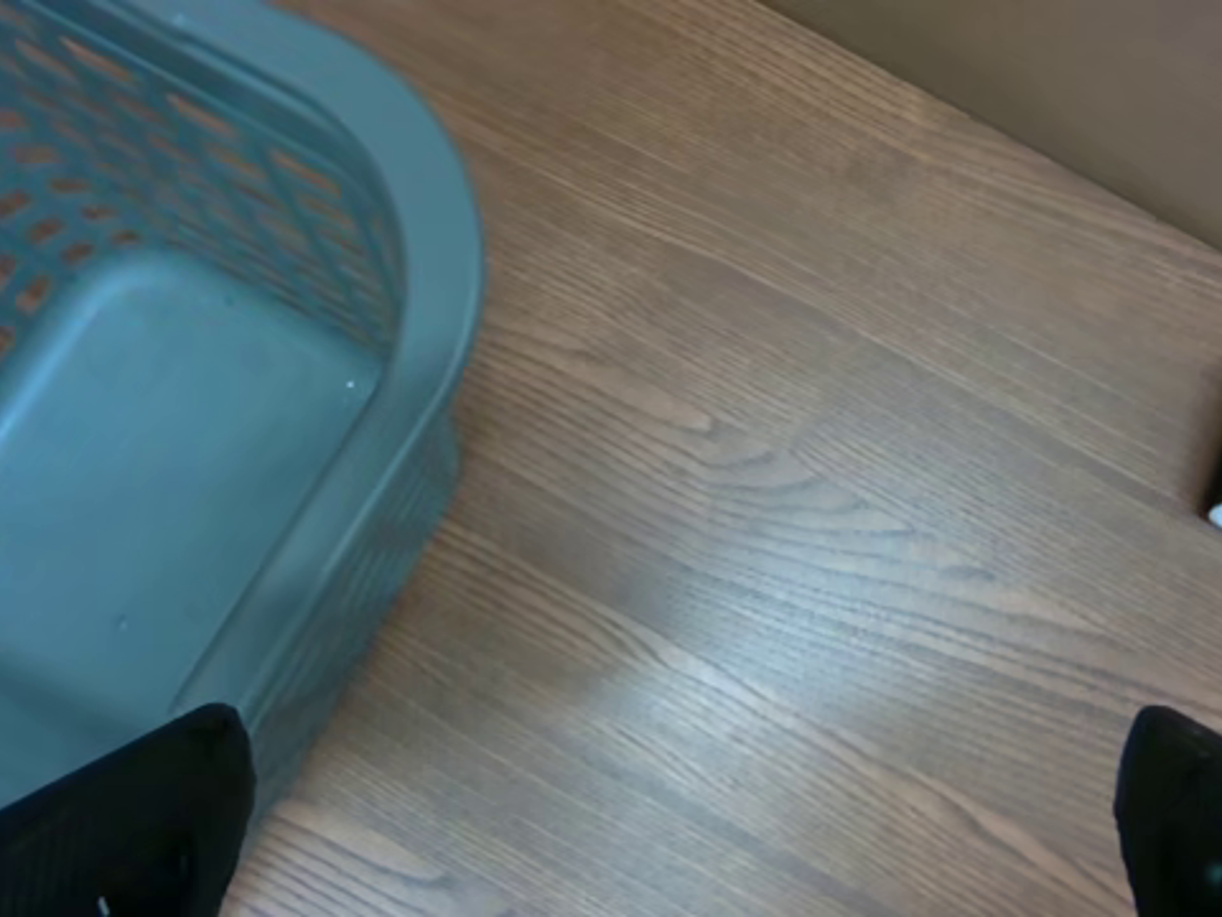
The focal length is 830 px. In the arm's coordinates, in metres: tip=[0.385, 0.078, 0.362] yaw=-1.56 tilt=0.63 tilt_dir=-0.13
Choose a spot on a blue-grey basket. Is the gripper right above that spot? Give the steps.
Blue-grey basket: at (189, 531)
Going straight down, the gripper lands at: (600, 632)
Error right in the image ≈ -0.218 m
Error up in the image ≈ 0.050 m
Image right, in the arm's axes = (cos(yaw), sin(yaw)) = (cos(-1.56), sin(-1.56)) = (0.011, -1.000)
Image up, in the arm's axes = (-sin(yaw), cos(yaw)) = (1.000, 0.011)
Move = error right × image right + error up × image up = -0.218 × (0.011, -1.000) + 0.050 × (1.000, 0.011) = (0.048, 0.219) m
Target = tip + move = (0.385, 0.078) + (0.048, 0.219) = (0.433, 0.297) m
Distance to move = √(0.048² + 0.219²) = 0.224 m
Lined up (within 0.02 m)? 0.224 ≥ 0.02, so no
